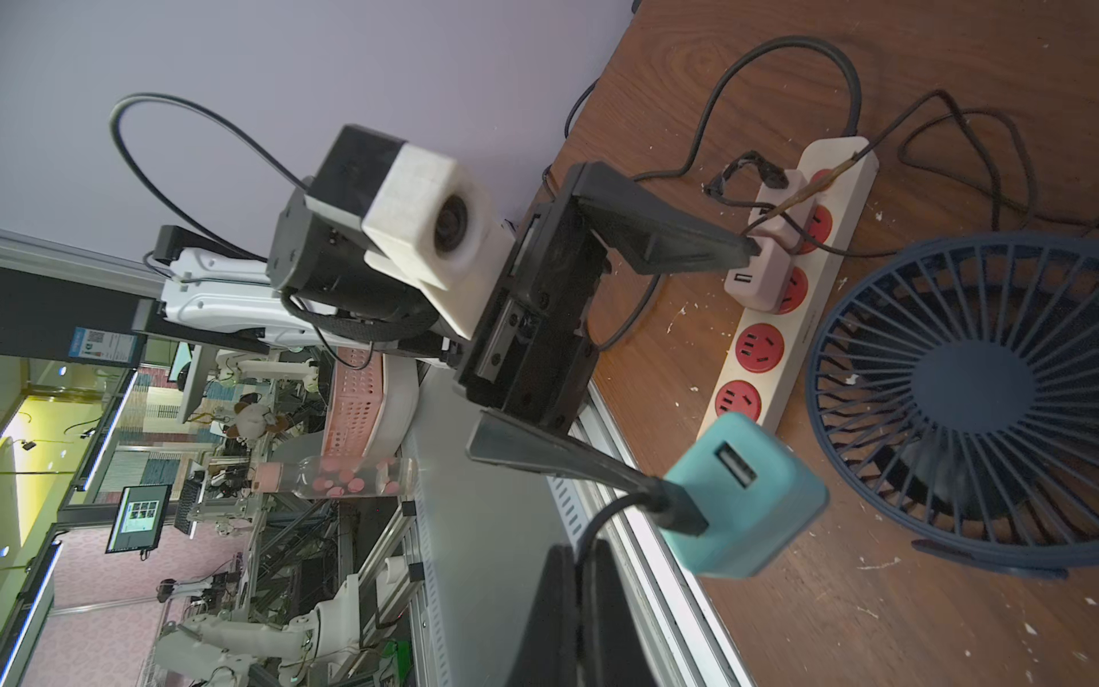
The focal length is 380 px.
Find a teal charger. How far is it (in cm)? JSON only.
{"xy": [757, 494], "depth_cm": 9.6}
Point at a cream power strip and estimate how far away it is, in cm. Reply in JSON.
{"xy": [765, 359], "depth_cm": 28.6}
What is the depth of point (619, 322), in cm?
44.3
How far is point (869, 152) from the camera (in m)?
0.262
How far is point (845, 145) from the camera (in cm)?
27.2
